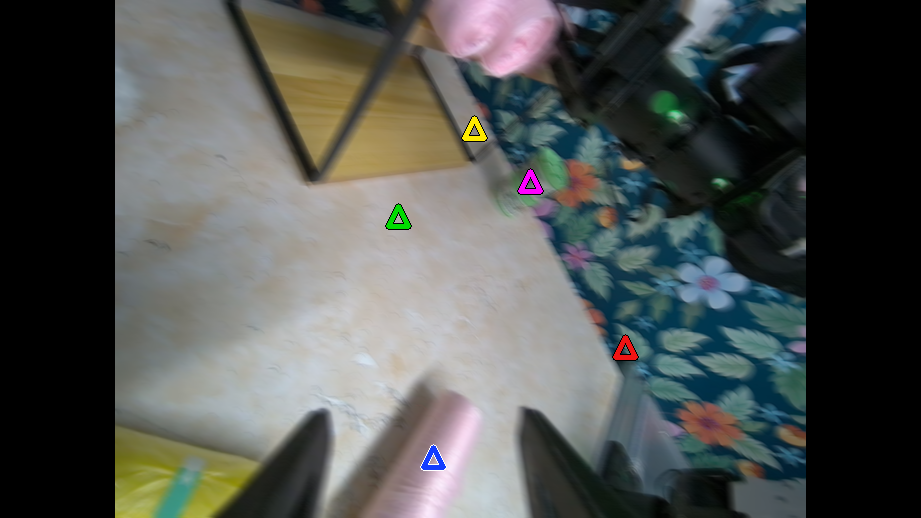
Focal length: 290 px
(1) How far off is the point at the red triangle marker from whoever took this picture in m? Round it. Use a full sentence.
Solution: From where the picture was taken, the point at the red triangle marker is about 0.68 meters away.
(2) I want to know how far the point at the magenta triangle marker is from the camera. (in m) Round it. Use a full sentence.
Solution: The scene depth at the point at the magenta triangle marker is 0.48 meters.
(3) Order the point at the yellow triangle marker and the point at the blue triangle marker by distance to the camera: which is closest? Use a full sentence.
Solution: Of the point at the yellow triangle marker and the point at the blue triangle marker, nearest the camera position is the point at the blue triangle marker.
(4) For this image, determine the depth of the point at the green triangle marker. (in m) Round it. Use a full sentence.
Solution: Along the camera's viewing axis, the point at the green triangle marker is 0.35 meters out.
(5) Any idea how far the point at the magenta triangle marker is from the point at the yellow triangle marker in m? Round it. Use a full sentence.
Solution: distance from the point at the magenta triangle marker to the point at the yellow triangle marker is roughly 0.18 meters
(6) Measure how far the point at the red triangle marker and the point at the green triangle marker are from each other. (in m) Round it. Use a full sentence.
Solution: As the crow flies, the point at the red triangle marker to the point at the green triangle marker is 0.59 meters.
